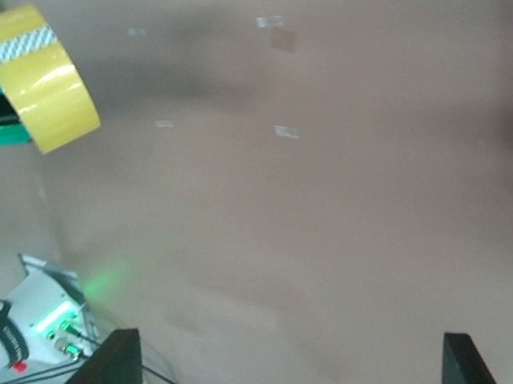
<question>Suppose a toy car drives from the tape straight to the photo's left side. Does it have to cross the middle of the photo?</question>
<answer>no</answer>
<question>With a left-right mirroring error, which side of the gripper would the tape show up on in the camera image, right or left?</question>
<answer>right</answer>
